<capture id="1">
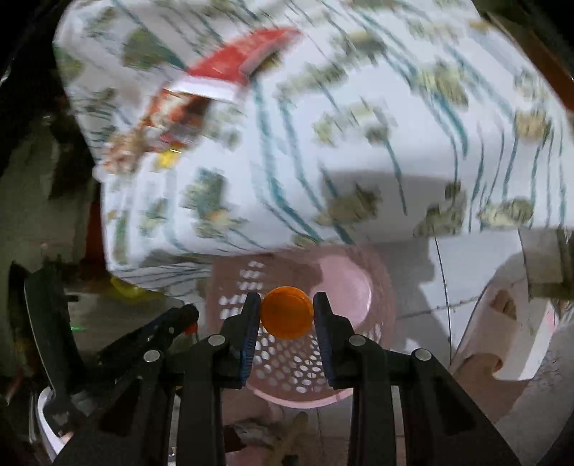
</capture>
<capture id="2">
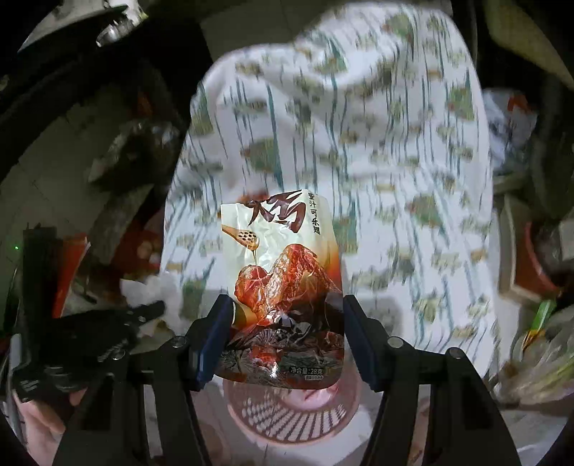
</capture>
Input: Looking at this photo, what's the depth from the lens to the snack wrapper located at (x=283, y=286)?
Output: about 11.4 cm
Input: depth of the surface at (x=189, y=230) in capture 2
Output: about 41.5 cm
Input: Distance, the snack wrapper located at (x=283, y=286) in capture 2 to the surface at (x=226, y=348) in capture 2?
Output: about 4.7 cm
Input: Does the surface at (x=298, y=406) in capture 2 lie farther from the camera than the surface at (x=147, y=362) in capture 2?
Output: yes
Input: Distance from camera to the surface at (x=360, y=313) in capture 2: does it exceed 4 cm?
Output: yes
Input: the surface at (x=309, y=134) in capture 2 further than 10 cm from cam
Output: yes
